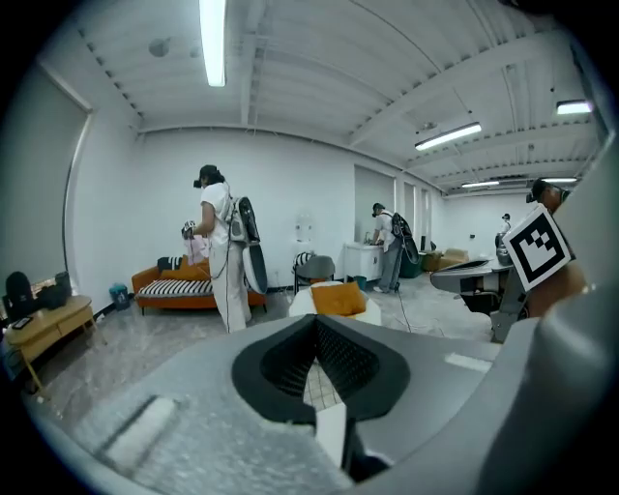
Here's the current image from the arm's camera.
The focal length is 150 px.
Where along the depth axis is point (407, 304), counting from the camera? 188.1 centimeters
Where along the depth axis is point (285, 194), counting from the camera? 233.8 centimeters
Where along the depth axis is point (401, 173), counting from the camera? 334.3 centimeters
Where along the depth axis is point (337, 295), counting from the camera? 147.6 centimeters
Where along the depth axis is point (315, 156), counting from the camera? 245.6 centimeters
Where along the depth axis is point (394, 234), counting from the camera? 221.3 centimeters
